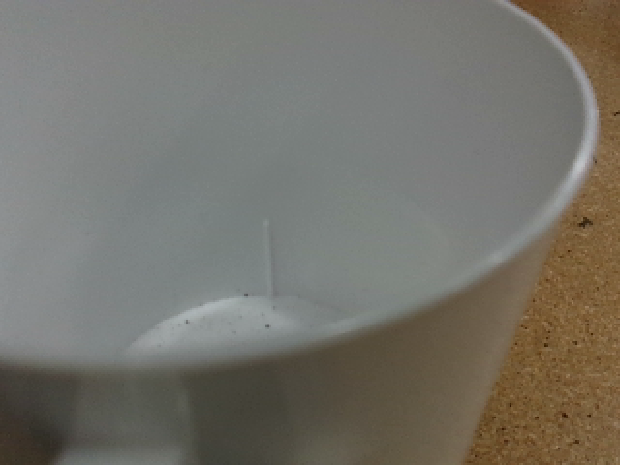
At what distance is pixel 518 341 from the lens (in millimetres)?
235

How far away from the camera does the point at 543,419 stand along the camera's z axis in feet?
0.691

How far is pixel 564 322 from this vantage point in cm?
24.3

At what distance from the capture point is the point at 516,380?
0.222 metres

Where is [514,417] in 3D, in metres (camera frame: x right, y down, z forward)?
(0.069, 0.065, 0.211)

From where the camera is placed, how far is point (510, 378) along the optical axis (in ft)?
0.728

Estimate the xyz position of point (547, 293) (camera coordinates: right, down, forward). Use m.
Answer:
(0.097, 0.026, 0.254)

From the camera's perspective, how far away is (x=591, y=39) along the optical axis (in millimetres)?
431

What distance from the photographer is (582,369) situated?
0.226 meters

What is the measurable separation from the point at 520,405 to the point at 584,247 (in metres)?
0.097

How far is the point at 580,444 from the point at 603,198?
143mm

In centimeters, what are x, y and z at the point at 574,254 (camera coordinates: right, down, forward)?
(11.6, 1.0, 27.1)

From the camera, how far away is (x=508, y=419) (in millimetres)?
210

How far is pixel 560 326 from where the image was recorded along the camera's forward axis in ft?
0.791
